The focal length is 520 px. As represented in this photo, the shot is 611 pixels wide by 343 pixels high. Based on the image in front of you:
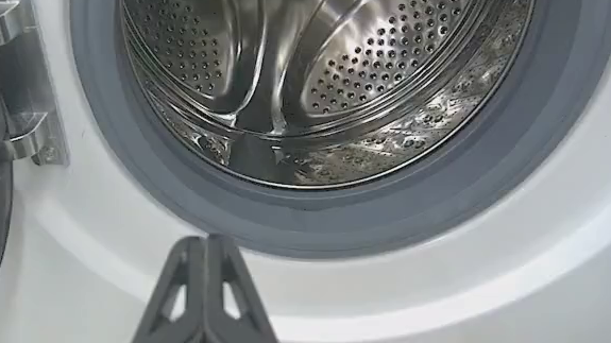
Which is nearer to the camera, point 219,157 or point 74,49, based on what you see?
point 74,49

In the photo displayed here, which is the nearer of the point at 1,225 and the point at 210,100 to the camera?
the point at 1,225

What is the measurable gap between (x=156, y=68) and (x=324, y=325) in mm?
265

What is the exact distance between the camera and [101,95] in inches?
13.59

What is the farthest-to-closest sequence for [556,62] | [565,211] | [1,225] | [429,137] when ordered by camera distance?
[429,137], [565,211], [556,62], [1,225]

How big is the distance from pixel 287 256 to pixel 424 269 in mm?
113

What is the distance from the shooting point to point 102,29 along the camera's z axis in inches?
12.74

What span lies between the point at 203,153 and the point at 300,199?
9.8 centimetres

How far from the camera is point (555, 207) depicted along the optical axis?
0.418 metres

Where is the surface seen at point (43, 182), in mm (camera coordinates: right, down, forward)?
(-200, 7, 372)

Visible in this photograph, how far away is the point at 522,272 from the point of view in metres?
0.441

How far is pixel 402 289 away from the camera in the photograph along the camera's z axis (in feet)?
1.480

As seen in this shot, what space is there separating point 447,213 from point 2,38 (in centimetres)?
33.0

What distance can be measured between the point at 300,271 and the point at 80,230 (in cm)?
18.5

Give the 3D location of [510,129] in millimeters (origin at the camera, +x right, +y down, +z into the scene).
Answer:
(145, -29, 405)

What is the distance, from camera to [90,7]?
1.036 ft

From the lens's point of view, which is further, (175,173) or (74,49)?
(175,173)

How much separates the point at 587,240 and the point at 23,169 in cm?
42.5

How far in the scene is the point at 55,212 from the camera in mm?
384

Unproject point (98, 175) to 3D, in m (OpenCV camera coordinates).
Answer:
(-0.158, 0.003, 0.379)

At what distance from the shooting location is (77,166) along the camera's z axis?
14.70 inches

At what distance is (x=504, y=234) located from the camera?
0.429m

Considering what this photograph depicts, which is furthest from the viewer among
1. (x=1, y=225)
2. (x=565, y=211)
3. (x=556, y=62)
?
(x=565, y=211)
